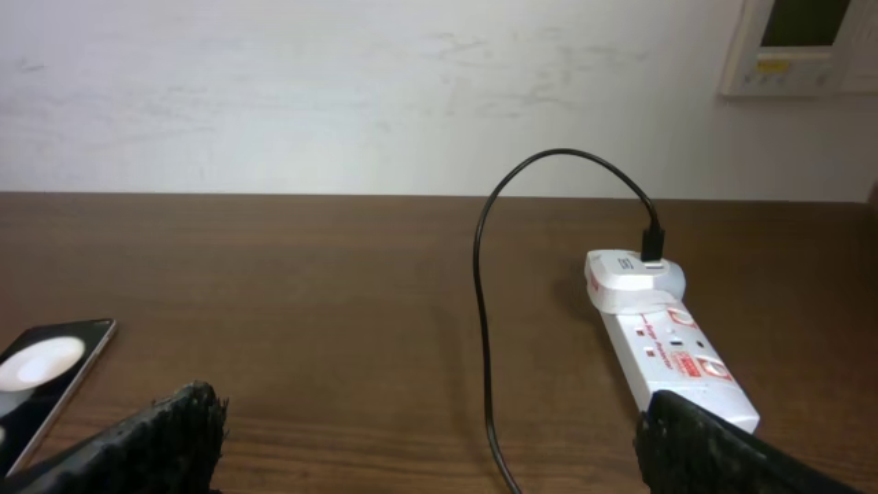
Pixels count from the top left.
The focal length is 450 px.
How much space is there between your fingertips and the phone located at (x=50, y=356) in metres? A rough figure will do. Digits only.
0.39
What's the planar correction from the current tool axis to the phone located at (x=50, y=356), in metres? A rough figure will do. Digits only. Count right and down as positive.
-0.30, 0.15
